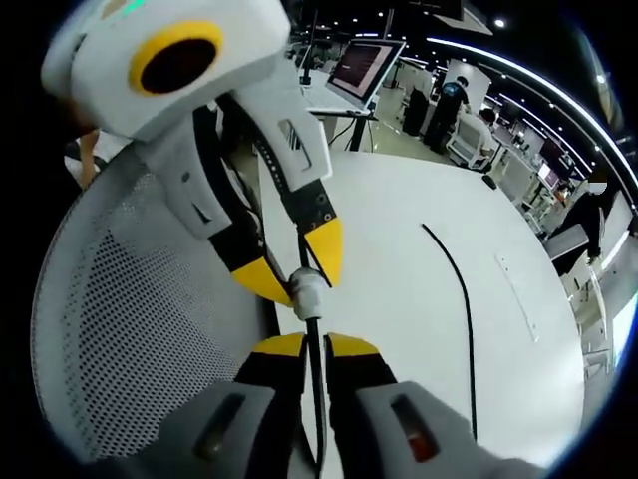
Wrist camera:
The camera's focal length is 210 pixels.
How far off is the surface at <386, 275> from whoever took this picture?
334 mm
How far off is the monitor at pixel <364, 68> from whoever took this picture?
455 mm
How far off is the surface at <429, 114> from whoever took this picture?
2707 mm
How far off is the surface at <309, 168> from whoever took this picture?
95 mm
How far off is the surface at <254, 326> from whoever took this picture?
249 mm
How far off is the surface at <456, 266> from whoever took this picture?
371 mm
